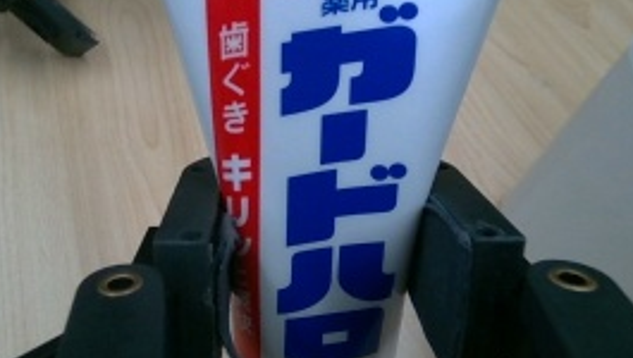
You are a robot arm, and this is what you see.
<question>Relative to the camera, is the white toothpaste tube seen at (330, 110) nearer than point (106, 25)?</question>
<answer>Yes</answer>
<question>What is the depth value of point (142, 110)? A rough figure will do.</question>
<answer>269 mm</answer>
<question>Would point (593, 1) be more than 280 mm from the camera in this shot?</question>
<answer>Yes</answer>
